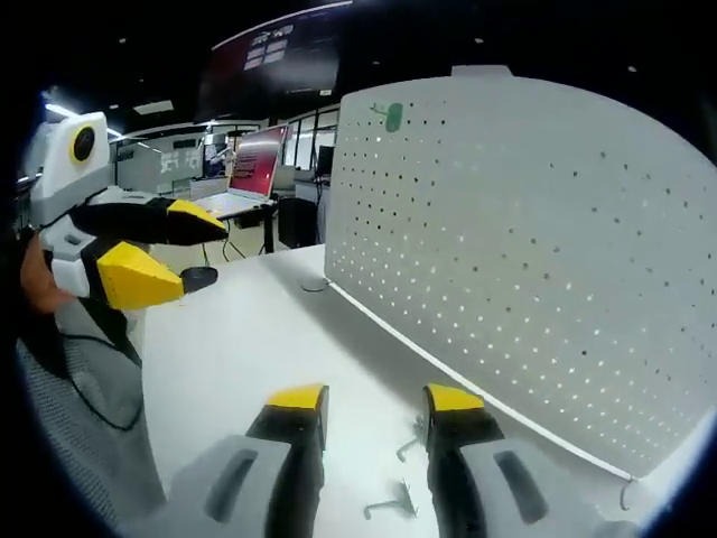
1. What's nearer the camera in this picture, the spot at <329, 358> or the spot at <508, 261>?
the spot at <508, 261>
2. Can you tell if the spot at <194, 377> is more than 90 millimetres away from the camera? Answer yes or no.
yes
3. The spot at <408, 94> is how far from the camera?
~242 millimetres
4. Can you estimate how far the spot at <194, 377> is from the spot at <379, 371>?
~245 millimetres
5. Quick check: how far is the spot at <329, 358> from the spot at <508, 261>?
~248 millimetres
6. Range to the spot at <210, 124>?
~3779 millimetres
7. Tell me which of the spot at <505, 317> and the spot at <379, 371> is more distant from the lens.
the spot at <379, 371>
